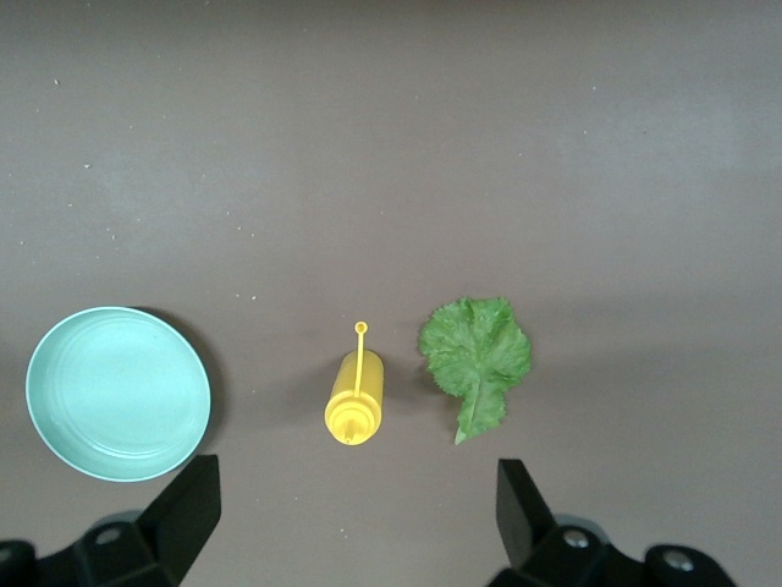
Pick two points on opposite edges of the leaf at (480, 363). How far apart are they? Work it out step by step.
True size ≈ 14.4 cm
Edges: (457, 301), (501, 418)
Size in the image = √((501 - 457)² + (418 - 301)²) = 125 px
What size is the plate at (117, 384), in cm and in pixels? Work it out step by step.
True size ≈ 19.6 cm
Edges: (27, 394), (209, 394)
Size in the image = 209 - 27 = 182 px
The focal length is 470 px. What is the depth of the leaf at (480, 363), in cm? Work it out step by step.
Depth = focal length × true size / size in the image = 470 × 14.4 / 125 = 54.1 cm
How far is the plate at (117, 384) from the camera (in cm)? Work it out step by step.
Depth = focal length × true size / size in the image = 470 × 19.6 / 182 = 50.6 cm
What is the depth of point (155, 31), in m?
0.48
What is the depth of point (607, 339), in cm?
53.4
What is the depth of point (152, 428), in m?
0.54
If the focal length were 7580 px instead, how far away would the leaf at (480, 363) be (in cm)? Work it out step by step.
Depth = focal length × true size / size in the image = 7580 × 14.4 / 125 = 873.2 cm
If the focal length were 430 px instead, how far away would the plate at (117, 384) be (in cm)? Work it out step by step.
Depth = focal length × true size / size in the image = 430 × 19.6 / 182 = 46.3 cm
